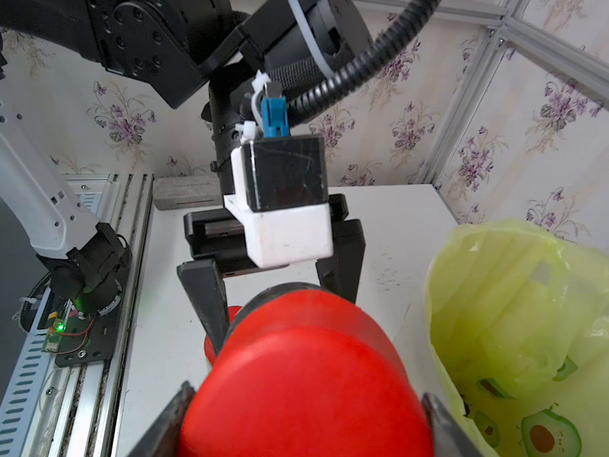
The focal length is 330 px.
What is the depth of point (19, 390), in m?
0.43
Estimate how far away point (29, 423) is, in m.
0.41
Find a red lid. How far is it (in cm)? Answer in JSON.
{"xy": [306, 434], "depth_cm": 7.5}
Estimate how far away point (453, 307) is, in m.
0.36
